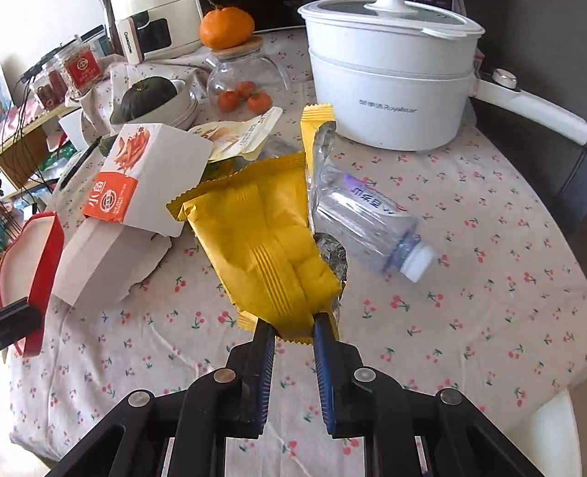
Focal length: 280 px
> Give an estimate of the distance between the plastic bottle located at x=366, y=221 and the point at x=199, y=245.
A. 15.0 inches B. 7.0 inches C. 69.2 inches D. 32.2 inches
B
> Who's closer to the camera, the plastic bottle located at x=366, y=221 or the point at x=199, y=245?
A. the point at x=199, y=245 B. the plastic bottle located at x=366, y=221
B
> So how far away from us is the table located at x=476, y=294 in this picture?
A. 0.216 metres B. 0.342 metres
A
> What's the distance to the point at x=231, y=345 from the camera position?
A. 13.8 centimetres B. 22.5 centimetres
B
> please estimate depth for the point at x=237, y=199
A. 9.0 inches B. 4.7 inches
B
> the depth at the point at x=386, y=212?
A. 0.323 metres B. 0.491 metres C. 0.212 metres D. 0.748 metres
C
